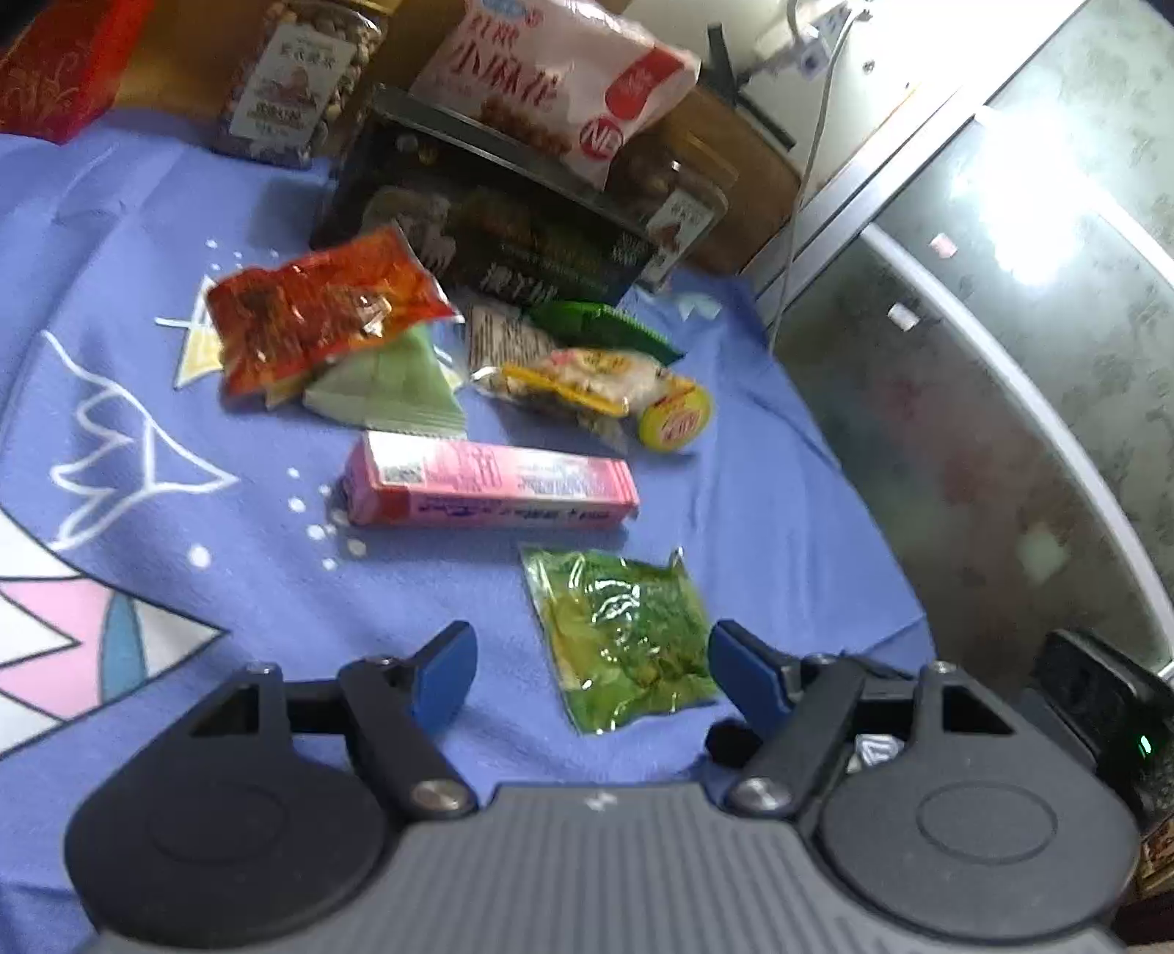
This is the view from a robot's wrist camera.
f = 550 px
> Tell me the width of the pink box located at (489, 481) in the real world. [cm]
2.9
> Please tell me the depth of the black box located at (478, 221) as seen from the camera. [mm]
263
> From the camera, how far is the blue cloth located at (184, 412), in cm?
13.7
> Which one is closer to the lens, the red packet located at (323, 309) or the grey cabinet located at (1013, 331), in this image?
red packet
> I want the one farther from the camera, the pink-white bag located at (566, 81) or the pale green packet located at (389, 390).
pink-white bag
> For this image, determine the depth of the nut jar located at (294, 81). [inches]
9.4
